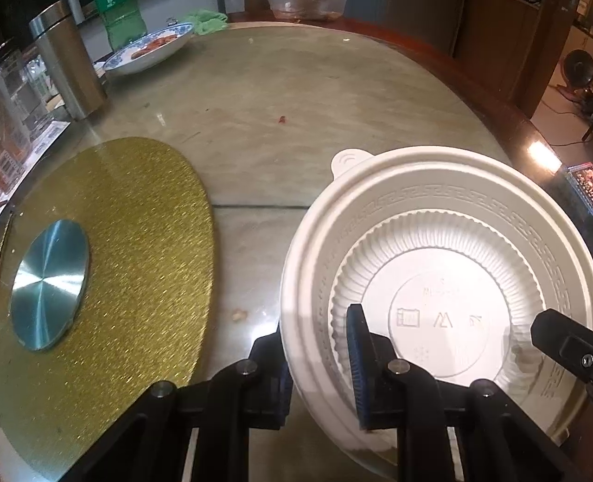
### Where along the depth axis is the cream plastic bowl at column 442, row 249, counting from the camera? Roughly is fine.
139 mm

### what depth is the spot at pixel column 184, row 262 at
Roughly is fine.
168 mm

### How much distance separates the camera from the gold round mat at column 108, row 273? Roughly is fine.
168 mm

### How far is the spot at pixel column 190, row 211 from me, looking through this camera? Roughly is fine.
187 mm

